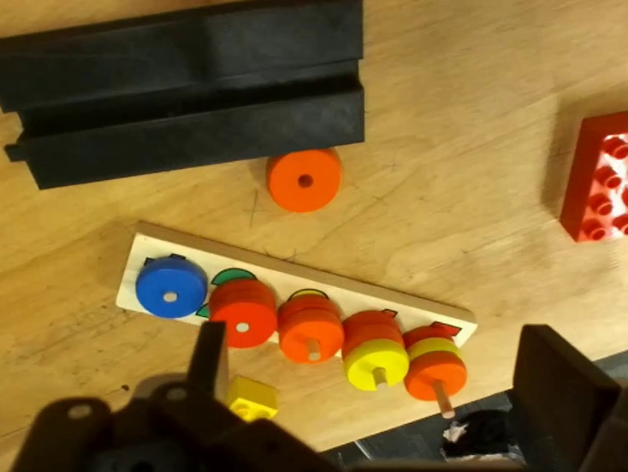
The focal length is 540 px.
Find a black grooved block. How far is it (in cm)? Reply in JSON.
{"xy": [181, 82], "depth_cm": 22.2}
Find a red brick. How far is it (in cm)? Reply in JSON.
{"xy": [618, 177], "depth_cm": 26.1}
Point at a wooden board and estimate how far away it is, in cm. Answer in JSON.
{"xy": [280, 276], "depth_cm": 30.0}
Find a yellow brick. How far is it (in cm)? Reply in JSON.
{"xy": [252, 399], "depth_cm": 35.8}
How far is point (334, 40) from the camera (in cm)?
21.6
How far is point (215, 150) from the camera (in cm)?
24.3
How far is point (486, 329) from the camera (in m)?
0.357
